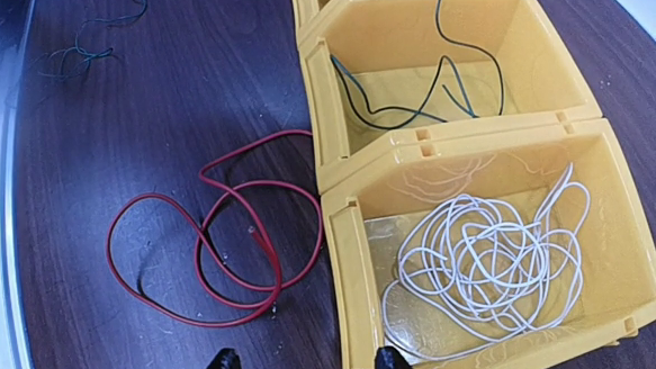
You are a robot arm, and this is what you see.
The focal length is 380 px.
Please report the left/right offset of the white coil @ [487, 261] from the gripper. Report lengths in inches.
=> 4.6 right
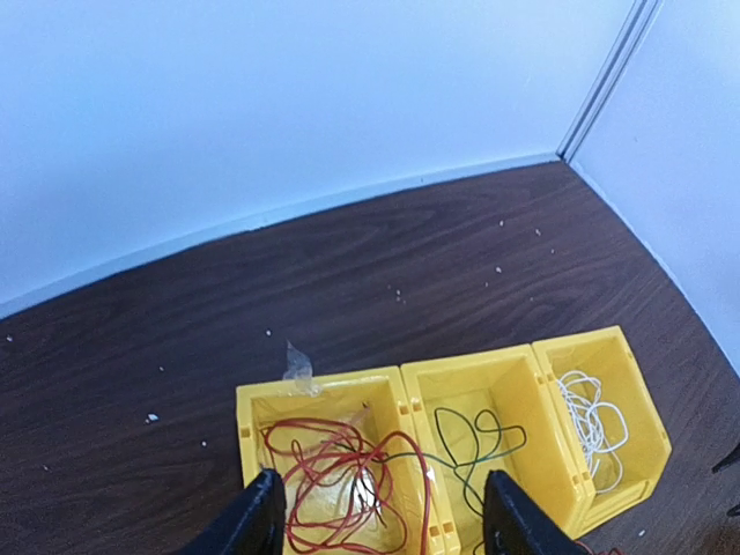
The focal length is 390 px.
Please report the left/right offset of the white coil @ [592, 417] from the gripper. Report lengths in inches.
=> 8.9 right
